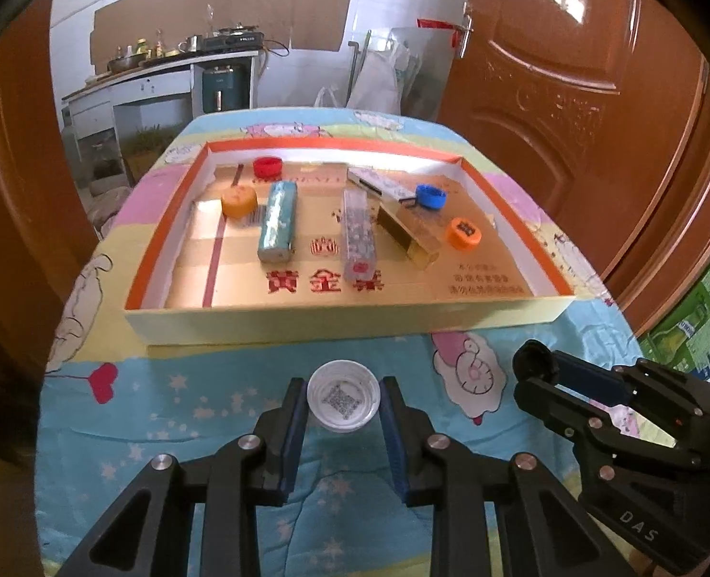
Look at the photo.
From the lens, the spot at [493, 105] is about 69.2 cm away.
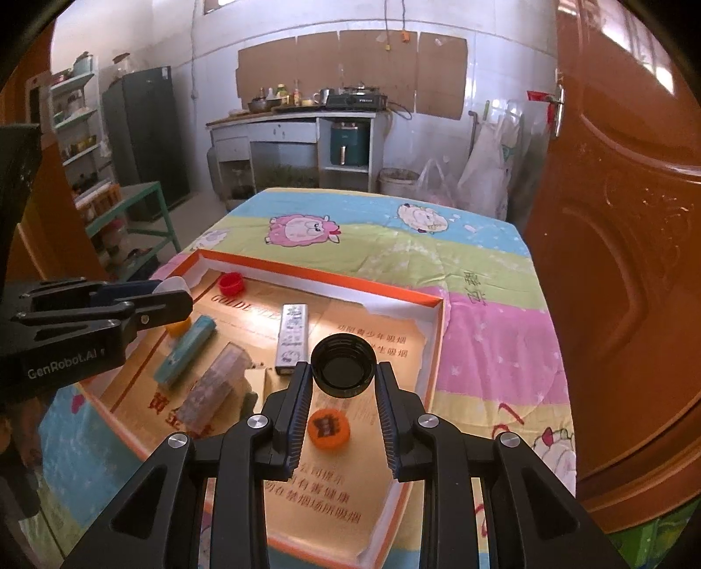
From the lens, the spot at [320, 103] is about 157.0 cm away.
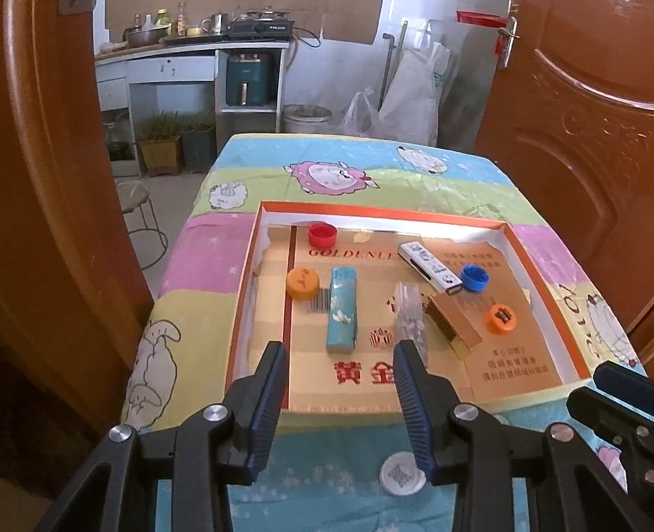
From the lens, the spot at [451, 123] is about 150.3 cm away.
